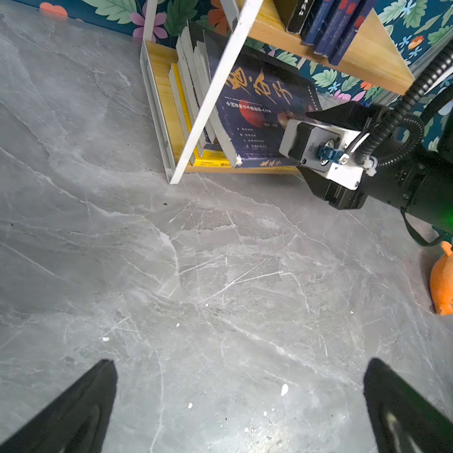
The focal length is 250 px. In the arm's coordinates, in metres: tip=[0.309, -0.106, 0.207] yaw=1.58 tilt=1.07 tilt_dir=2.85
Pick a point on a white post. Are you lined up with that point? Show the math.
White post: pixel (247, 16)
Where the gripper would land, going straight down: (143, 383)
Gap right in the picture ≈ -0.007 m (measured parallel to the ground, though from here the point appears right of the landing spot)
Gap up in the picture ≈ 0.194 m
Picture right, in the arm's axes = (cos(yaw), sin(yaw)) = (cos(1.58), sin(1.58)) = (-0.009, 1.000)
Picture up, in the arm's axes = (-sin(yaw), cos(yaw)) = (-1.000, -0.009)
Move = gap right × picture right + gap up × picture up = -0.007 × (-0.009, 1.000) + 0.194 × (-1.000, -0.009) = (-0.194, -0.009) m
Goal = tip + move = (0.309, -0.106) + (-0.194, -0.009) = (0.115, -0.115) m
Distance to move = √((-0.194)² + (-0.009)²) = 0.194 m
Lined up (within 0.02 m)? 0.194 ≥ 0.02, so no
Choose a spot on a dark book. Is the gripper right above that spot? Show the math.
Dark book: pixel (333, 62)
Where the gripper would land, going straight down: (143, 383)
Gap right in the picture ≈ 0.076 m
Gap up in the picture ≈ 0.218 m
Picture right, in the arm's axes = (cos(yaw), sin(yaw)) = (cos(1.58), sin(1.58)) = (-0.009, 1.000)
Picture up, in the arm's axes = (-sin(yaw), cos(yaw)) = (-1.000, -0.009)
Move = gap right × picture right + gap up × picture up = 0.076 × (-0.009, 1.000) + 0.218 × (-1.000, -0.009) = (-0.219, 0.074) m
Goal = tip + move = (0.309, -0.106) + (-0.219, 0.074) = (0.090, -0.032) m
Distance to move = √((-0.219)² + 0.074²) = 0.231 m
Lined up (within 0.02 m)? 0.231 ≥ 0.02, so no
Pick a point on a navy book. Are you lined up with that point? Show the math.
Navy book: pixel (265, 96)
Where the gripper would land, going straight down: (143, 383)
Gap right in the picture ≈ 0.075 m
Gap up in the picture ≈ 0.297 m
Picture right, in the arm's axes = (cos(yaw), sin(yaw)) = (cos(1.58), sin(1.58)) = (-0.009, 1.000)
Picture up, in the arm's axes = (-sin(yaw), cos(yaw)) = (-1.000, -0.009)
Move = gap right × picture right + gap up × picture up = 0.075 × (-0.009, 1.000) + 0.297 × (-1.000, -0.009) = (-0.298, 0.072) m
Goal = tip + move = (0.309, -0.106) + (-0.298, 0.072) = (0.011, -0.034) m
Distance to move = √((-0.298)² + 0.072²) = 0.307 m
Lined up (within 0.02 m)? 0.307 ≥ 0.02, so no
